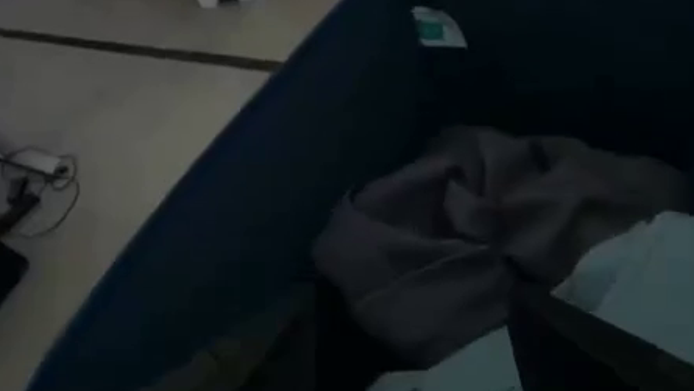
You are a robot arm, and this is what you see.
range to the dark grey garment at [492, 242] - 300 mm
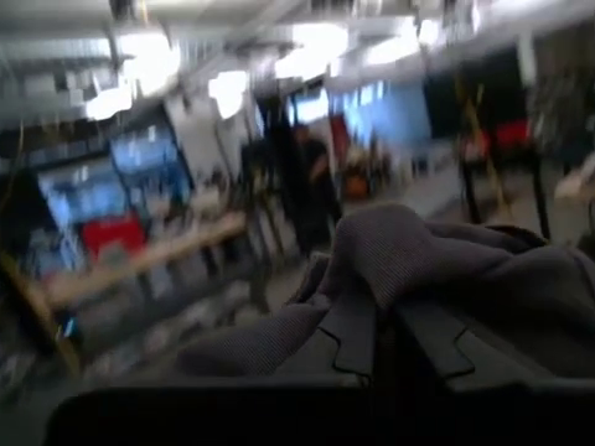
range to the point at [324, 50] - 4660 mm
